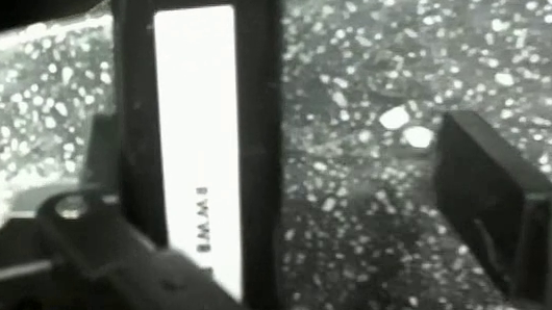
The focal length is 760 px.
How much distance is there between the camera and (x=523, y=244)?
0.15 meters

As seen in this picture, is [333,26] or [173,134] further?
[333,26]

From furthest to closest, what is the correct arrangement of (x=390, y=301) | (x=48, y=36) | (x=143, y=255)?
(x=390, y=301) > (x=48, y=36) > (x=143, y=255)

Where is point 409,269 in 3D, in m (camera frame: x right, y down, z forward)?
(0.031, 0.027, 0.196)

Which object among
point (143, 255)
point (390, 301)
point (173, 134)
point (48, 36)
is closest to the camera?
point (143, 255)

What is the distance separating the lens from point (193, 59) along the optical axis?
136mm

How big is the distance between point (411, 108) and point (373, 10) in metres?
0.03

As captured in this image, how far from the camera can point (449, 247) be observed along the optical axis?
196 mm

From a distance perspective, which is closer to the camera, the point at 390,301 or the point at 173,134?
the point at 173,134

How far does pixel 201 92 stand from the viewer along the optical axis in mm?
138

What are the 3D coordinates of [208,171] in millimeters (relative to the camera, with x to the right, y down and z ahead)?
(-13, 3, 143)

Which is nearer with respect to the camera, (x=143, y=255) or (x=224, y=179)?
(x=143, y=255)

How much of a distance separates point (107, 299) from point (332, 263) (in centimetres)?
10.8

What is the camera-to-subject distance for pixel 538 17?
0.19m

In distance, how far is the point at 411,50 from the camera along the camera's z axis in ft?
0.61

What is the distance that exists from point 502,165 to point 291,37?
0.06 m

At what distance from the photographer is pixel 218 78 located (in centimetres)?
13.8

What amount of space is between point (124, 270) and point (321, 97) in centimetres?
10.0

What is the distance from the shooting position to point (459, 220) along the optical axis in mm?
178

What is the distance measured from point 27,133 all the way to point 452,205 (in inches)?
3.95

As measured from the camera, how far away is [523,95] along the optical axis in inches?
7.50

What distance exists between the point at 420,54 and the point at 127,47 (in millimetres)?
80

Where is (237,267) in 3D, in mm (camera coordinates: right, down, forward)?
(-8, 22, 150)
